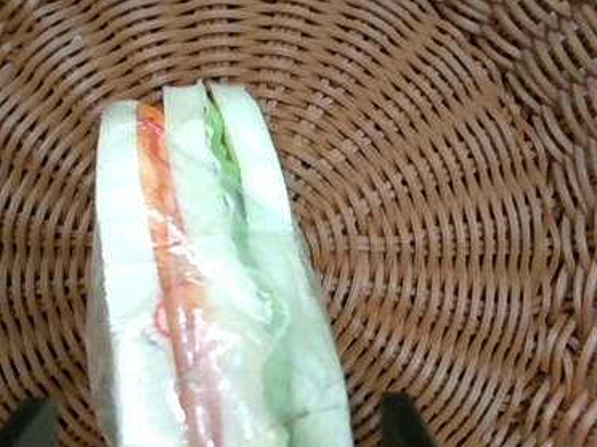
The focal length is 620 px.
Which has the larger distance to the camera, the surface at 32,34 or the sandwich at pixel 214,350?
Of the surface at 32,34 and the sandwich at pixel 214,350, the one sitting further away is the surface at 32,34.

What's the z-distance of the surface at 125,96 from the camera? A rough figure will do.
Measured from the camera, the surface at 125,96 is 8 in away.

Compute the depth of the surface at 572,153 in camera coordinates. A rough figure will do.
The surface at 572,153 is at a depth of 8 in.

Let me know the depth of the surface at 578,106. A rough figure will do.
The distance between the camera and the surface at 578,106 comes out to 8 in.

